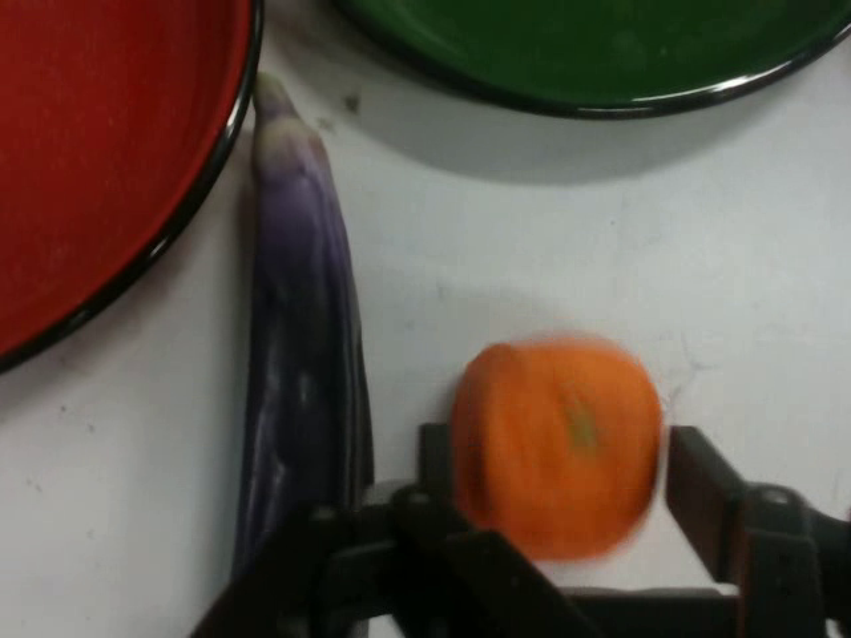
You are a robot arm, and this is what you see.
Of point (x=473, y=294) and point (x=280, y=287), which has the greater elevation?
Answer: point (x=280, y=287)
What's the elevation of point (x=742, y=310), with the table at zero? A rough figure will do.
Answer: 0 inches
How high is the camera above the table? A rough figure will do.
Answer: 10 inches
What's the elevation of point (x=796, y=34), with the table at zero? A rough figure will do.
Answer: 1 inch
